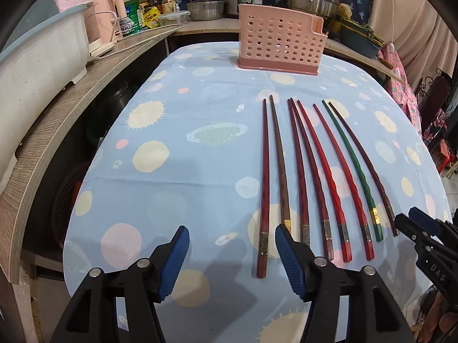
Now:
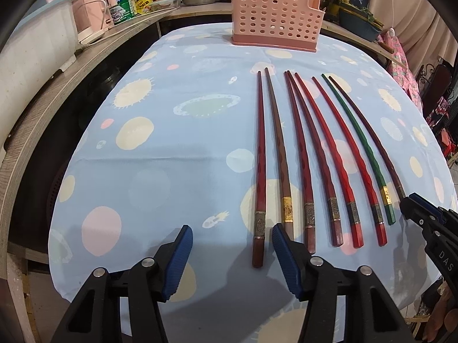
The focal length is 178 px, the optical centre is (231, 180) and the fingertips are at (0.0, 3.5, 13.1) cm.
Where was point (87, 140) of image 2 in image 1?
[102, 158]
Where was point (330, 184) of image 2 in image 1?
[324, 208]
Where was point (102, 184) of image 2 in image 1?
[121, 203]
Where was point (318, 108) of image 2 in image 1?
[317, 136]
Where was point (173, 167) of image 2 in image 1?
[188, 192]
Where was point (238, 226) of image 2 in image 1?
[245, 244]
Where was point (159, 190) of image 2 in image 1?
[176, 212]
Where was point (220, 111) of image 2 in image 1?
[229, 140]
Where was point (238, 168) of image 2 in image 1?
[246, 194]
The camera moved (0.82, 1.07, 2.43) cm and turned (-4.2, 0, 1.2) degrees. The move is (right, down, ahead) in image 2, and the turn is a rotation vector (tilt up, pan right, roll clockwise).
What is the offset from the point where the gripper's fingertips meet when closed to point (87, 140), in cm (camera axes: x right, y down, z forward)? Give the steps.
In image 1: (102, 158)
Lens distortion: too large to triangulate
Depth ≈ 16.8 cm
Right of the camera ≈ -18.5 cm
Down from the camera ≈ -5.2 cm
Offset = (right, down, depth) - fingertips = (-18.5, -5.2, 16.8) - (0.0, 3.5, 13.1) = (-18.5, -8.7, 3.7) cm
Would the fingertips close on that exact spot? no
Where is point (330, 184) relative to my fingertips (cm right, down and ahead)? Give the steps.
In image 1: (324, 208)
Lens distortion: too large to triangulate
Depth ≈ 13.6 cm
Right of the camera ≈ 8.6 cm
Down from the camera ≈ 0.3 cm
Offset = (right, down, depth) - fingertips = (8.6, 0.3, 13.6) - (0.0, 3.5, 13.1) = (8.6, -3.2, 0.5) cm
Would the fingertips close on that exact spot? no
